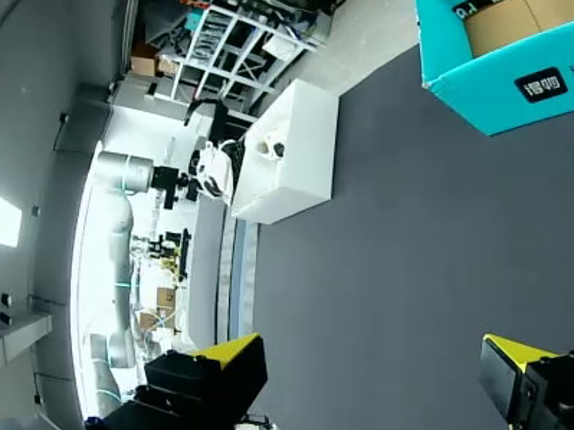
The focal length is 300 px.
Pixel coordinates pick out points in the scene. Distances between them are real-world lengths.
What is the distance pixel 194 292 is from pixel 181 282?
70.40 inches

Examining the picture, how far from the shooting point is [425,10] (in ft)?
1.137

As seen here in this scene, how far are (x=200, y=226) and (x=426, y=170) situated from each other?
2.236 meters

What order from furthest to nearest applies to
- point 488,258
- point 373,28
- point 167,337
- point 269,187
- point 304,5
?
point 167,337 → point 304,5 → point 373,28 → point 269,187 → point 488,258

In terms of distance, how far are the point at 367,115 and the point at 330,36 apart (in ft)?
9.703

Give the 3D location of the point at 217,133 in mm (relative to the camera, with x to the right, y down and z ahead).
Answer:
(-877, -977, 3537)

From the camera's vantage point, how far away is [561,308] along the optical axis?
227 mm

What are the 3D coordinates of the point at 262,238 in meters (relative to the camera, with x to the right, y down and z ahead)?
(-0.090, 0.081, 1.091)

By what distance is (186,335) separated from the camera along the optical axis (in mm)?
4139

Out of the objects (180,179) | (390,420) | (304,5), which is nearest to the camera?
(390,420)

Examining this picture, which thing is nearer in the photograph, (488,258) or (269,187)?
(488,258)

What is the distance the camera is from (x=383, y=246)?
532mm

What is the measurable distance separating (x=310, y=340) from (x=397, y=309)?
307 millimetres

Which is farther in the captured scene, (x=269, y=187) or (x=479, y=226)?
(x=269, y=187)

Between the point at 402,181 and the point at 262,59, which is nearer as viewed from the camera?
the point at 402,181

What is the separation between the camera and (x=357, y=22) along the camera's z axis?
253.1cm

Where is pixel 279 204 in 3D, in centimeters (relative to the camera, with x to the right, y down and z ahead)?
(-2.0, -2.7, 80.7)

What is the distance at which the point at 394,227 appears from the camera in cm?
51.4

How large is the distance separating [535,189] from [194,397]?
1.353 feet

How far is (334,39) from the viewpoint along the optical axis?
288.4 centimetres

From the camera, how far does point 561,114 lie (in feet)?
0.844

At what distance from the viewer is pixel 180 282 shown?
3.933 m

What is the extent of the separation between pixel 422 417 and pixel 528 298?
10.48 inches
